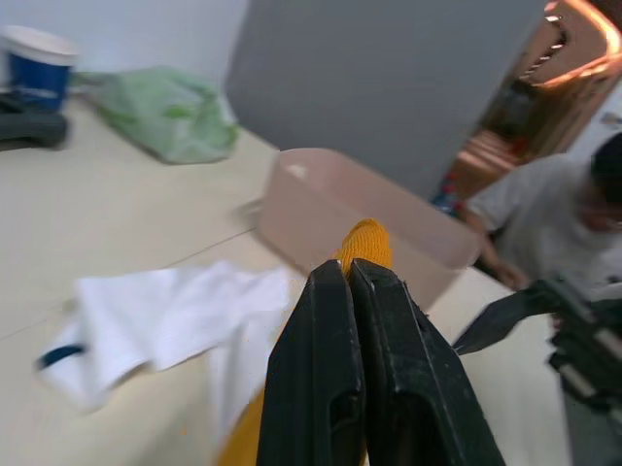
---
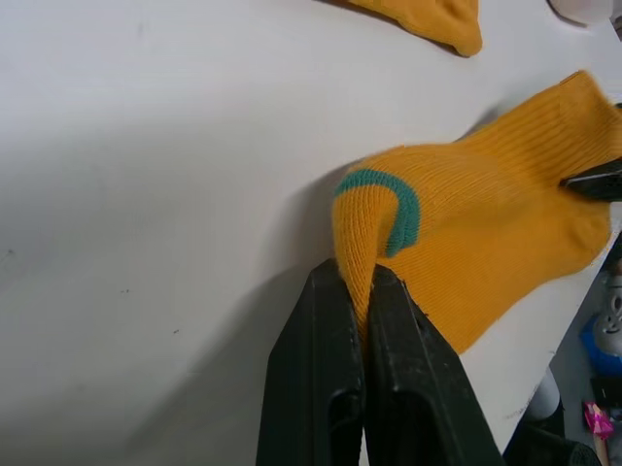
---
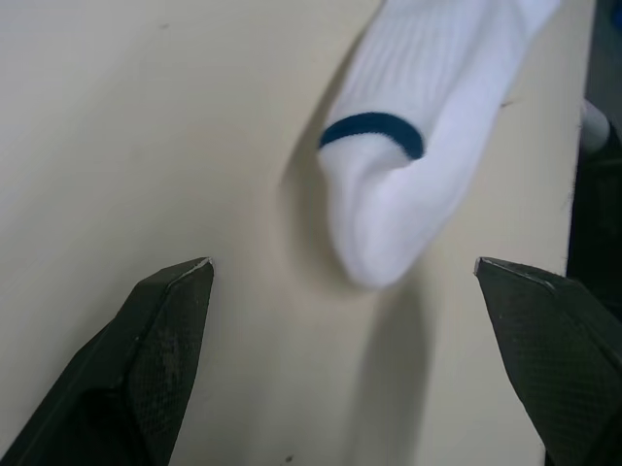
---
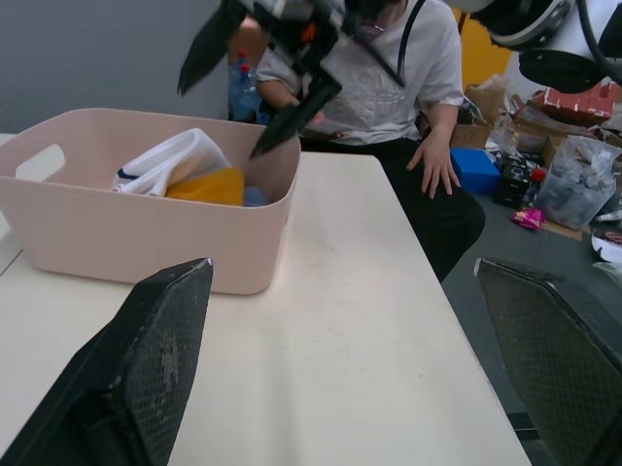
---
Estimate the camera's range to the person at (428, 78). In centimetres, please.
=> That's 91.9 centimeters.
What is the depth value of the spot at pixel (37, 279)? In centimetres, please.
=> 31.8 centimeters, roughly.
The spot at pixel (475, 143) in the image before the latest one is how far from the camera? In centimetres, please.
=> It's about 13.7 centimeters away.
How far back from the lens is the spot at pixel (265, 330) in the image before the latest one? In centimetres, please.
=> Its depth is about 10.6 centimeters.
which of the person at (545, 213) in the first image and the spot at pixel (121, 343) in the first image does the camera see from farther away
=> The person at (545, 213) in the first image is more distant.
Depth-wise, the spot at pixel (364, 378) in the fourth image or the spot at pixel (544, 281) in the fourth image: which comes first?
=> The spot at pixel (544, 281) in the fourth image is the nearer one.
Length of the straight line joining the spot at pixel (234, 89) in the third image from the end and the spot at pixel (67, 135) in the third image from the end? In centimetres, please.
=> roughly 4.4 centimeters
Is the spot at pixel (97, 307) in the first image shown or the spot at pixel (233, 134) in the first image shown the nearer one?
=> The spot at pixel (97, 307) in the first image shown is in front.
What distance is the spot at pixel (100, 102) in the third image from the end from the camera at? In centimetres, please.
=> About 8.3 centimeters from the camera.
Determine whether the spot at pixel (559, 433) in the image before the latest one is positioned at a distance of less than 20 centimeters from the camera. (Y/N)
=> Y
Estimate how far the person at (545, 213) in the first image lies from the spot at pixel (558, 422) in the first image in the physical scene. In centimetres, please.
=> About 66.8 centimeters.
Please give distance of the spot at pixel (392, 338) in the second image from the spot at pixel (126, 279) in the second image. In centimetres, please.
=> Just about 5.4 centimeters.
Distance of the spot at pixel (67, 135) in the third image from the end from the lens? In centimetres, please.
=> Estimated at 7.8 centimeters.
